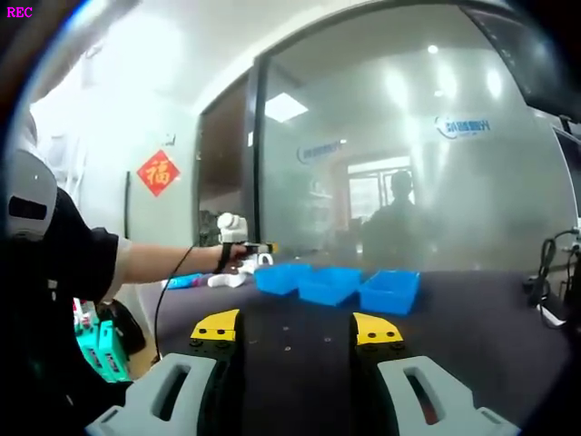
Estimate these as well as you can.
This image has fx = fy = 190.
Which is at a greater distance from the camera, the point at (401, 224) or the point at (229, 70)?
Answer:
point at (229, 70)
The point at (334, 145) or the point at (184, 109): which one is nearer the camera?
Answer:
point at (334, 145)
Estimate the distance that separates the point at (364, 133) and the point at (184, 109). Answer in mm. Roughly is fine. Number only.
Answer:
1872
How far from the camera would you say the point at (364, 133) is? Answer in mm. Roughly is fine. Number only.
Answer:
691
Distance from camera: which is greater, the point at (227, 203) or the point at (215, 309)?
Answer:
point at (227, 203)
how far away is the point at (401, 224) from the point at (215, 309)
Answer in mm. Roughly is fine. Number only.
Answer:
645
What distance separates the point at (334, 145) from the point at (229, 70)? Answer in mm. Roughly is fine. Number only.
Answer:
1467
